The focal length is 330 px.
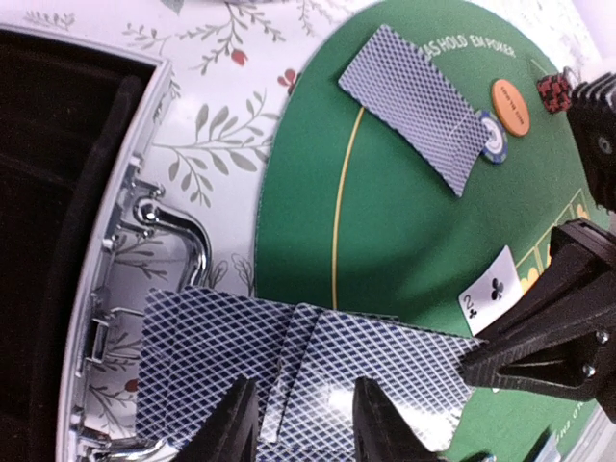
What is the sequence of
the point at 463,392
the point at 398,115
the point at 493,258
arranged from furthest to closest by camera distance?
the point at 493,258
the point at 398,115
the point at 463,392

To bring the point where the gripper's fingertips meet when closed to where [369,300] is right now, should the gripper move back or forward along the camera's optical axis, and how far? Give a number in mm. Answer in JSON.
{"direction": "forward", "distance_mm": 60}

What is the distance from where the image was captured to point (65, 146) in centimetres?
10.2

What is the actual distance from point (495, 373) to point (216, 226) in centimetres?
13.3

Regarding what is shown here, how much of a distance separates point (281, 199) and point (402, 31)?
147 mm

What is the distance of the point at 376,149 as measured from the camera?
165 mm

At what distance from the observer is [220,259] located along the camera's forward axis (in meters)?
0.13

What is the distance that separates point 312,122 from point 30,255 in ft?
0.46

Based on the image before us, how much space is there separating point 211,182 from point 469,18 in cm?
25.8

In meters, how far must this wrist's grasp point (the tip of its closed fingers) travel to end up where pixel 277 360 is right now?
0.02

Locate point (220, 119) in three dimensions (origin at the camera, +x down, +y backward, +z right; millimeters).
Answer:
(-48, -141, -38)

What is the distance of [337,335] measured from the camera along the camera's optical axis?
10.9cm

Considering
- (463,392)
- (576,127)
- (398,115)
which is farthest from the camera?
(398,115)

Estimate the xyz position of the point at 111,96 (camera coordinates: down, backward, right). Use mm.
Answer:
(-49, -103, -73)

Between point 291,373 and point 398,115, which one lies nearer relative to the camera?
point 291,373

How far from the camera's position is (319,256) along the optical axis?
148 millimetres

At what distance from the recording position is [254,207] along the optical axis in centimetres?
14.2

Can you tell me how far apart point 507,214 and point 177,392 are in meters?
0.22

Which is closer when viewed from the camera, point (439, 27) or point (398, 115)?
point (398, 115)

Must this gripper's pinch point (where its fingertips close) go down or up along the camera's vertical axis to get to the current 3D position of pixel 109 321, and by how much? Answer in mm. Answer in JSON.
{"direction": "up", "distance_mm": 20}

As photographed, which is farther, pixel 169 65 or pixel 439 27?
pixel 439 27

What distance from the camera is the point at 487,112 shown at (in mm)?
202

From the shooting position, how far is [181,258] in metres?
0.13

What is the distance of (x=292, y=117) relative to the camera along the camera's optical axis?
151mm

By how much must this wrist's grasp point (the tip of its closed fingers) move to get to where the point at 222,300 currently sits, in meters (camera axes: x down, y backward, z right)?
(-0.027, -0.010, -0.027)

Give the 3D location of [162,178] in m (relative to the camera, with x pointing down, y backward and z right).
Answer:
(-0.020, -0.130, -0.061)

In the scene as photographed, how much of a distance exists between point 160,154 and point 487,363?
0.16 meters
